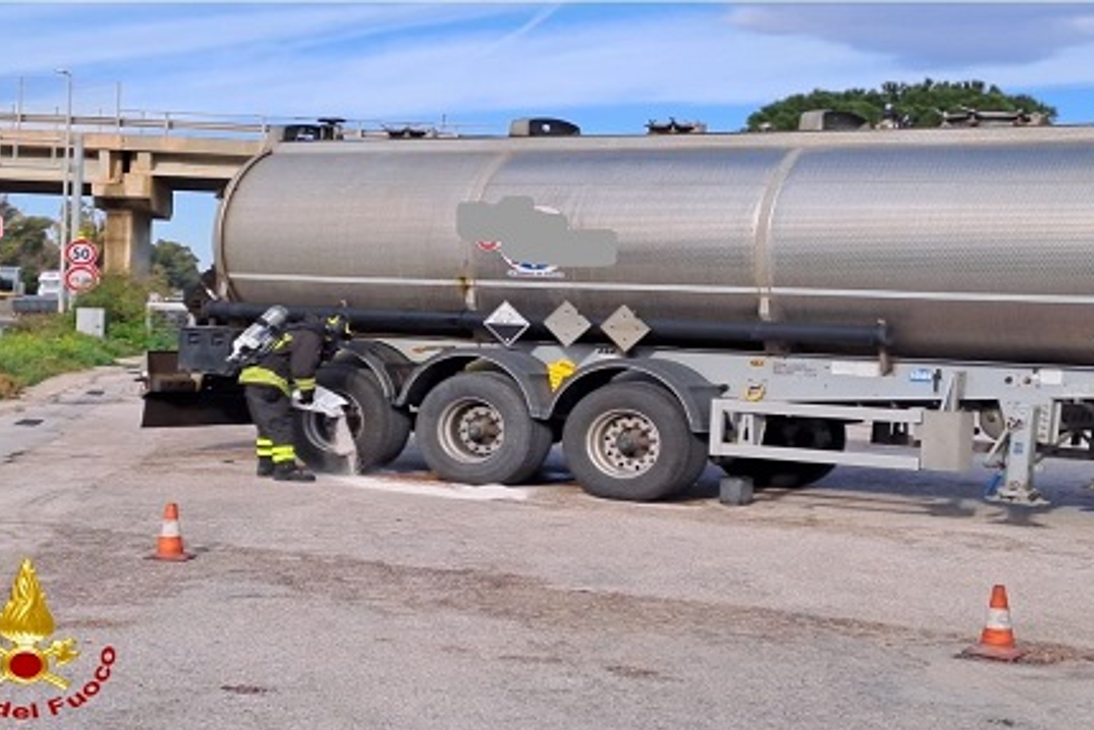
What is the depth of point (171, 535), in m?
11.812
